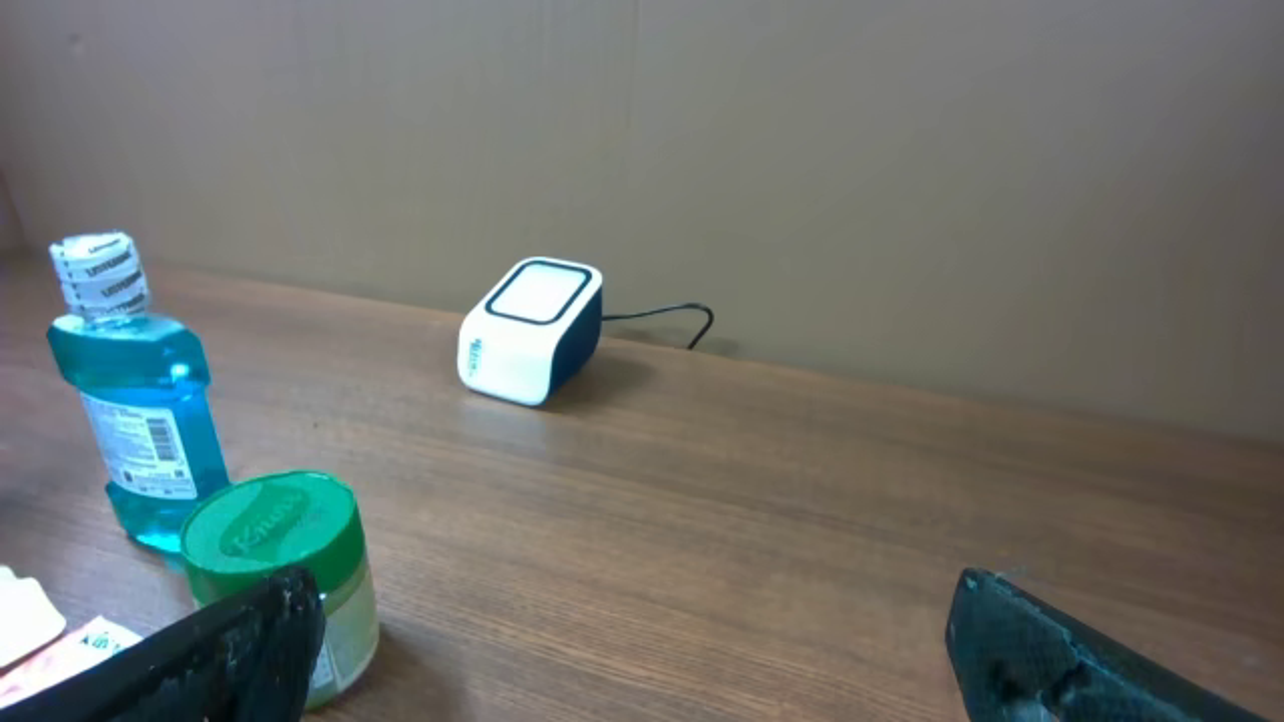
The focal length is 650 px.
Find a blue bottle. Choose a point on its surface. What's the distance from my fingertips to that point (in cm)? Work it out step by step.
Where the fingertips would meet: at (634, 598), depth ≈ 9.5 cm
Blue bottle: at (131, 402), depth ≈ 31.6 cm
Ahead = object depth - fingertip depth = 31.6 - 9.5 = 22.1 cm
Right of the fingertips ≈ -24.7 cm
Down from the fingertips ≈ -1.4 cm
Straight-line distance = √(ahead² + right² + down²) = √(22.1² + (-24.7)² + (-1.4)²) = 33.2 cm
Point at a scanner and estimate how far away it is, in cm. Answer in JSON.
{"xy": [534, 329], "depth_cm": 52.2}
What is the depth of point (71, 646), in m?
0.28
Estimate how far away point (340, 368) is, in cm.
58.2
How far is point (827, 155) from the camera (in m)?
0.56
